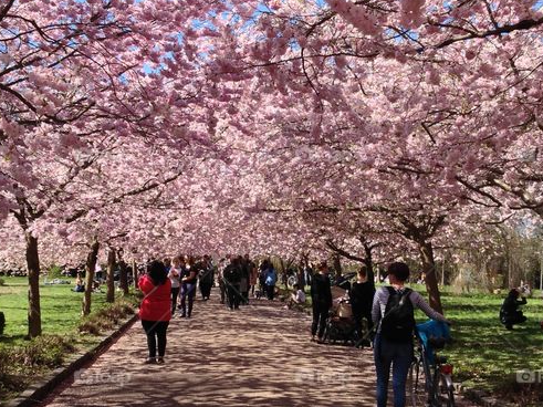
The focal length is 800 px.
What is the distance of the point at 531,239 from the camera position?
54367mm

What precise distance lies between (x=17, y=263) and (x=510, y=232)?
24296 millimetres

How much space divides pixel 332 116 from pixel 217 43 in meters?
3.59

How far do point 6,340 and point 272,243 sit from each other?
19988mm

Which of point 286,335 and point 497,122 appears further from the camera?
point 286,335

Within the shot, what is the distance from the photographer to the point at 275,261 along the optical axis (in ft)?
225

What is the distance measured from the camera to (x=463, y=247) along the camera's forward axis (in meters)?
31.9

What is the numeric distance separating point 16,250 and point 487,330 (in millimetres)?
16970

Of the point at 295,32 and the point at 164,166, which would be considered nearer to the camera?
the point at 295,32

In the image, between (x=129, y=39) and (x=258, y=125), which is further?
(x=258, y=125)

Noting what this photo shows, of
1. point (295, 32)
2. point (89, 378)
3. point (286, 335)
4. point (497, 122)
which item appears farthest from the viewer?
point (286, 335)

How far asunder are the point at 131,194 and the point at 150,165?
2170 millimetres

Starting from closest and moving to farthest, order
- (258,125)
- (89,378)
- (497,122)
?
(497,122), (89,378), (258,125)

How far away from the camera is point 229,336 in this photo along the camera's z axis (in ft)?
66.9

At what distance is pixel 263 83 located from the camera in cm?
995

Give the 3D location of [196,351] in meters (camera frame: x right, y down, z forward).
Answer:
(-1.59, 3.14, 16.95)

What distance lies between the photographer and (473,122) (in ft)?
35.0

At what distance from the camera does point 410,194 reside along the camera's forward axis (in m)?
14.4

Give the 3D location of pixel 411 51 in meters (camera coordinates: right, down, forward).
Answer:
(1.30, -1.40, 7.36)

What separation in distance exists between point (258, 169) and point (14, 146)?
9240mm

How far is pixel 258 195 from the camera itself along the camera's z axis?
22638 mm

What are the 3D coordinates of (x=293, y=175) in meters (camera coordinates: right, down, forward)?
(0.50, -0.63, 17.83)

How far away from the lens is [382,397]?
8.81m
